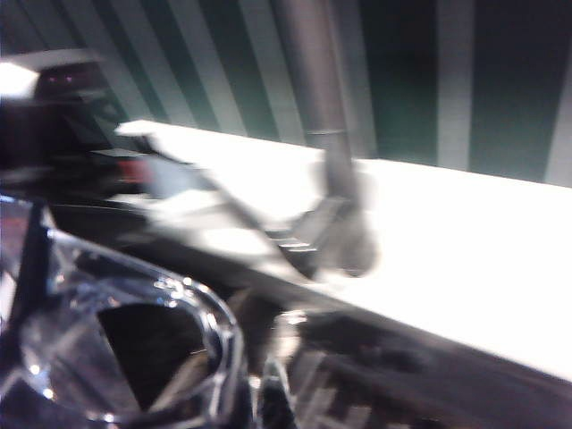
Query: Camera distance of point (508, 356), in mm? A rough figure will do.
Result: 276 mm
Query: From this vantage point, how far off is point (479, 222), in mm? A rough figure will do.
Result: 348 mm
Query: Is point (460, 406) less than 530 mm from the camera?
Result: Yep
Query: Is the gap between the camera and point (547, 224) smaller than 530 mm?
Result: Yep
